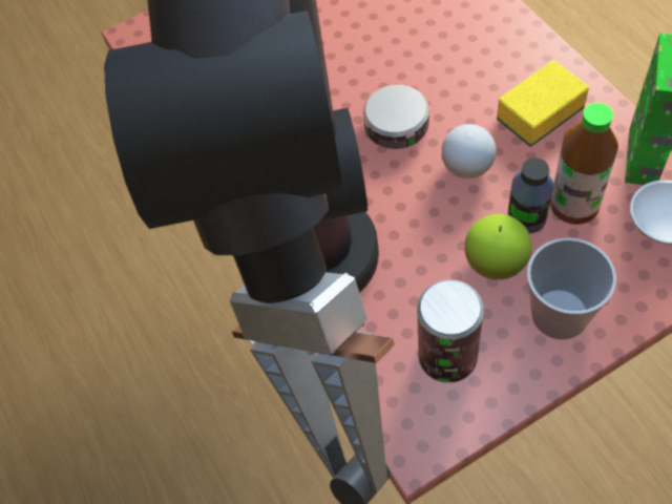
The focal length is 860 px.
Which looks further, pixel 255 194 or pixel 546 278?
pixel 546 278

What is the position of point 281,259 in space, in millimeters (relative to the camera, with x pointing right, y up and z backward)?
(-34, -5, -533)

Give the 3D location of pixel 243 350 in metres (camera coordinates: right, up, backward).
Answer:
(-0.192, -0.203, -1.782)

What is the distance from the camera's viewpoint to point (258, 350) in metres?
0.599

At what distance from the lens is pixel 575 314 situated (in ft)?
2.868

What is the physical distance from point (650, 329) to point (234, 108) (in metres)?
0.652

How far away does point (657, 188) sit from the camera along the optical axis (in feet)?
3.347

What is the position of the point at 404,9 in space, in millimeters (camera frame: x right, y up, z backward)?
(99, 348, -1238)

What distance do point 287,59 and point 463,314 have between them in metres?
0.440

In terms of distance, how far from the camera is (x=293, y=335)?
1.830ft

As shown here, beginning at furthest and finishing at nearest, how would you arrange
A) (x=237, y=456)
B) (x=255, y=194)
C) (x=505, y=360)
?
1. (x=237, y=456)
2. (x=505, y=360)
3. (x=255, y=194)

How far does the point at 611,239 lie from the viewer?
101.6 centimetres

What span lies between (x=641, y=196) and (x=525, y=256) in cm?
17.5

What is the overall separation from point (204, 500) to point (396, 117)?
89.7 cm

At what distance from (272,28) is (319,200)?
0.351 ft

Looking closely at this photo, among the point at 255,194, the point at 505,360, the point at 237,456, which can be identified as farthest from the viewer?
the point at 237,456

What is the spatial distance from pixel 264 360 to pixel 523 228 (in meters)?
0.456

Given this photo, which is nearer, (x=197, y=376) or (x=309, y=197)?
(x=309, y=197)

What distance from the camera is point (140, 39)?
1257mm

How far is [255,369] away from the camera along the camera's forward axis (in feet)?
5.767

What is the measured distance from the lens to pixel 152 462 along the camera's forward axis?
1.677 metres

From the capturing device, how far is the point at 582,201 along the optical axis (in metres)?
0.988

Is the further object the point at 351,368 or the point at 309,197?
the point at 351,368
